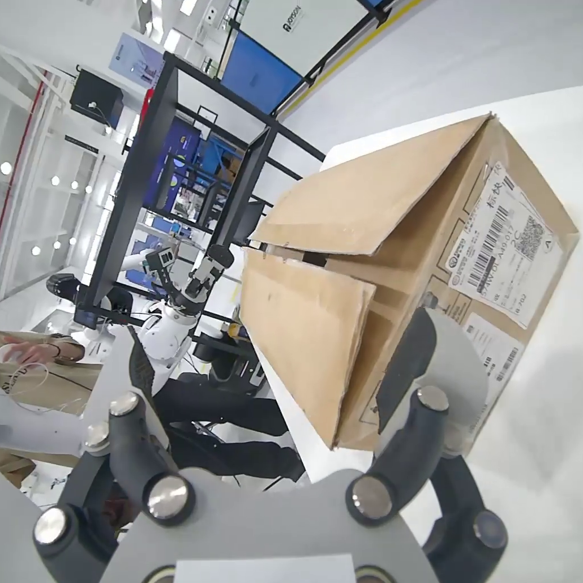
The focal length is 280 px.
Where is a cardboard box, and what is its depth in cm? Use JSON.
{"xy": [448, 221], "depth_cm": 16.2}
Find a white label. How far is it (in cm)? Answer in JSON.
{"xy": [504, 260], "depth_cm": 19.0}
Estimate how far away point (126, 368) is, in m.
0.09
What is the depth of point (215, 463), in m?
0.90
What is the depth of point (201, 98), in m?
3.08
